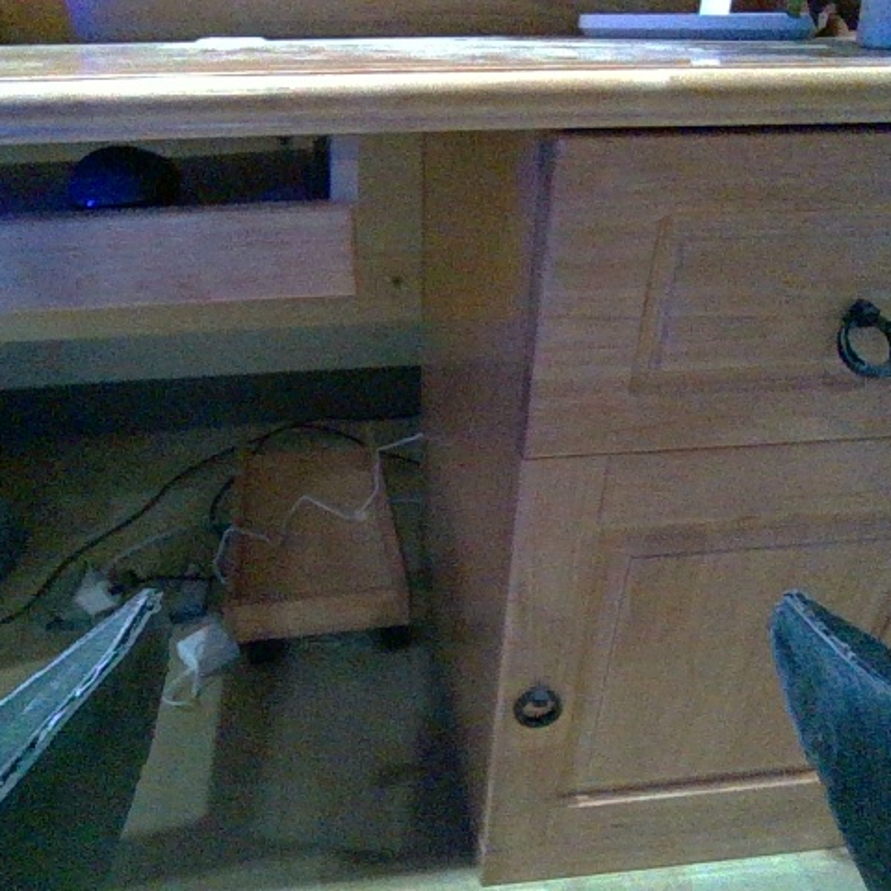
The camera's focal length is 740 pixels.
how far is the drawer @ column 702, row 279 in front of gripper along the direction its pointing
In centimetres, please. -> 33.4 cm in the pointing direction.
Looking at the image, does the drawer @ column 702, row 279 sit to the right of the end effector? -> yes
